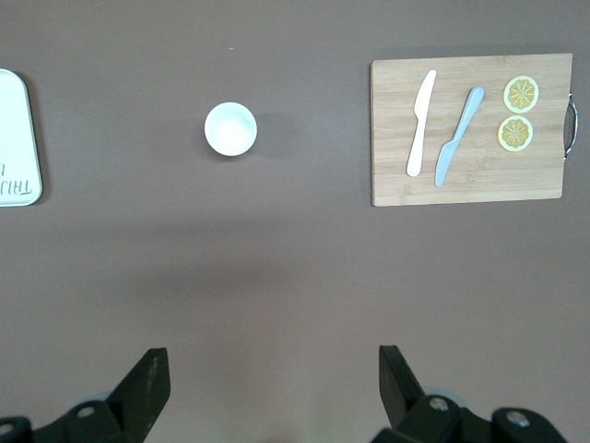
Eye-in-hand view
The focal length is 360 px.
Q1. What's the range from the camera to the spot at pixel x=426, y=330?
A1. It's roughly 656 mm from the lens.

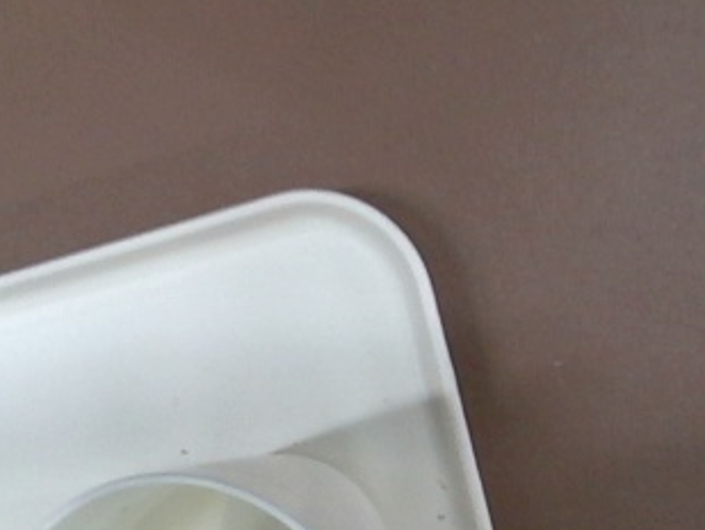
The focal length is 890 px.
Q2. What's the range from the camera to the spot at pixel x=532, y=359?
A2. It's roughly 229 mm from the lens.

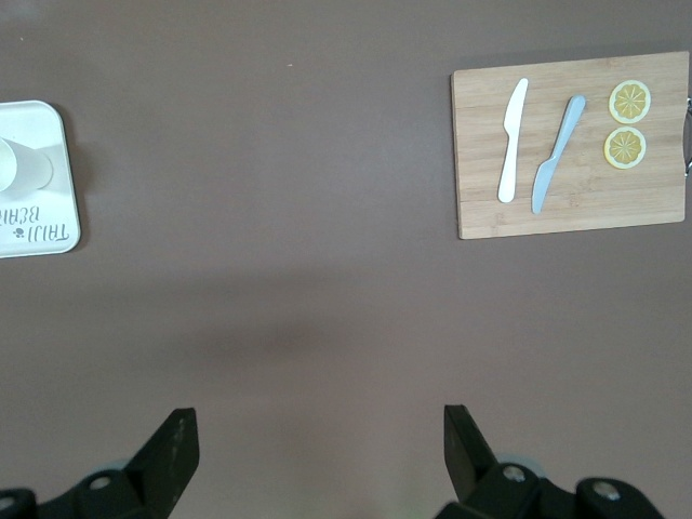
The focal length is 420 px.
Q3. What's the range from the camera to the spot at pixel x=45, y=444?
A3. It's roughly 669 mm from the lens.

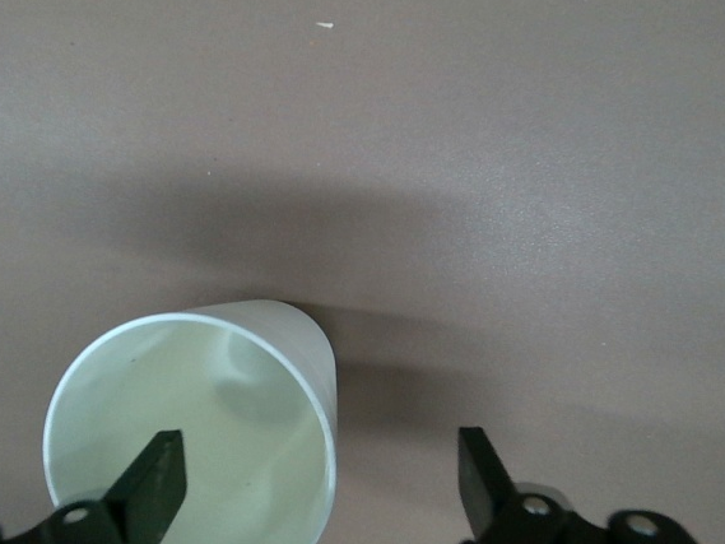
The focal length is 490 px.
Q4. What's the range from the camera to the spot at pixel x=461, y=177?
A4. It's roughly 186 mm from the lens.

